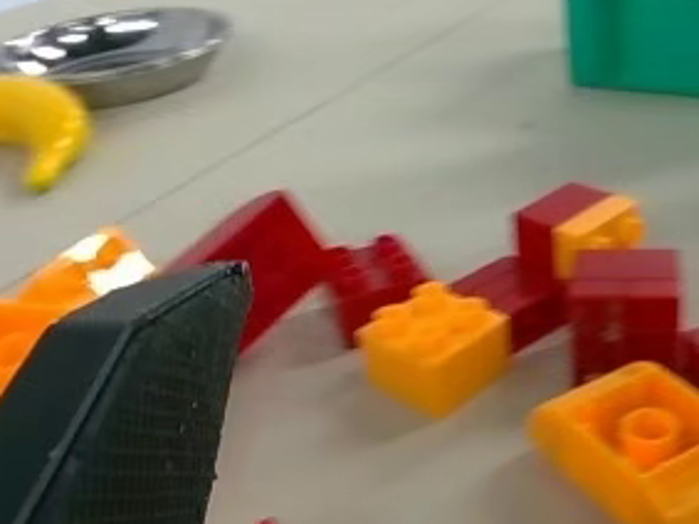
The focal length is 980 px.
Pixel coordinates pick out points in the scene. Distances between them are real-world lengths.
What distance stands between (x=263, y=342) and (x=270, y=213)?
43 millimetres

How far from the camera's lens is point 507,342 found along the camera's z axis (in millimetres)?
282

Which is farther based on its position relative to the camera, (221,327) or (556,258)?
(556,258)

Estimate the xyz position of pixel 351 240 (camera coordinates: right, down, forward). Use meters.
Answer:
(0.002, -0.008, 0.375)

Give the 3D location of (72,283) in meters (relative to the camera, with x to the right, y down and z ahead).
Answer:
(-0.077, 0.006, 0.294)

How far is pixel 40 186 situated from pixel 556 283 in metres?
0.257

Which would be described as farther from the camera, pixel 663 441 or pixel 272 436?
pixel 272 436

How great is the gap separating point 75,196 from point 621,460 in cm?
30.8

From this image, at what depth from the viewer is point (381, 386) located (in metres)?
0.290

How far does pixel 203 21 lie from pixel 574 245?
389mm

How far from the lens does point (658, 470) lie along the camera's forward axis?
8.02 inches

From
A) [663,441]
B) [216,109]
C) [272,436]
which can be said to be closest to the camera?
[663,441]

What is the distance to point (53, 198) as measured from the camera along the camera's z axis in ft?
1.478

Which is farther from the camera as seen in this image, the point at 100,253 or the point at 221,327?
the point at 100,253

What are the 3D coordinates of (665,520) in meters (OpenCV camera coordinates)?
(0.066, 0.055, 0.199)

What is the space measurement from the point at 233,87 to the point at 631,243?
328 millimetres

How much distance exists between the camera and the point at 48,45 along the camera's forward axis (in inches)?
23.39

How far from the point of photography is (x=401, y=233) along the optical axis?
37.7cm

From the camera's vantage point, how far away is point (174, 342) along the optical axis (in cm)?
8.5

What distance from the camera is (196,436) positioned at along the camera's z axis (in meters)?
0.090

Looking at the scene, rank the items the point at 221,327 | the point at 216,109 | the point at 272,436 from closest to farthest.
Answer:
the point at 221,327 → the point at 272,436 → the point at 216,109

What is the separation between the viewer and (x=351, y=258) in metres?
0.326

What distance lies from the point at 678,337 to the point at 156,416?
204mm
